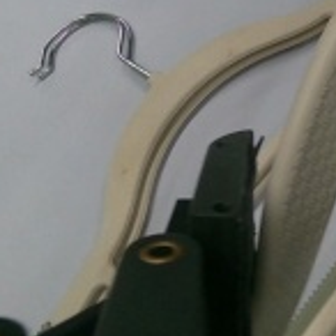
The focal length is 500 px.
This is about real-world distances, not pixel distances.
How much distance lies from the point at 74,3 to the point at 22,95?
0.210 ft

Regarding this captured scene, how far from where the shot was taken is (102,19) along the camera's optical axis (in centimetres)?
28.0

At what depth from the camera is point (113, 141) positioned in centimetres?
23.8

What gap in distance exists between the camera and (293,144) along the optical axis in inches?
2.86

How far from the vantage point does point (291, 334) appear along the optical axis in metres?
0.165

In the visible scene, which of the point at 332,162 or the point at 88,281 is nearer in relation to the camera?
the point at 332,162

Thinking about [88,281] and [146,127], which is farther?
[146,127]

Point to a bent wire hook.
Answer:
(127, 42)

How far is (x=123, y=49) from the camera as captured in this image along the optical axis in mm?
263

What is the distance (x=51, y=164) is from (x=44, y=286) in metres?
0.057

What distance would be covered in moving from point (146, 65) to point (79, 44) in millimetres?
46

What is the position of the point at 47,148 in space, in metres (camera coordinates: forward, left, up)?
(0.251, 0.056, 0.010)

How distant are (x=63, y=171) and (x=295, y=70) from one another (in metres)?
0.115

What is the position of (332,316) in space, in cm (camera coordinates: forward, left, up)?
(16.0, -5.4, -4.9)

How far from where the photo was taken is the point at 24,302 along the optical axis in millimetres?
216

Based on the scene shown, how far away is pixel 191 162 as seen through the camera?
21.7cm

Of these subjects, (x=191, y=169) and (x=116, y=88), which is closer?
(x=191, y=169)

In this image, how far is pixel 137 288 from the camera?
67 mm
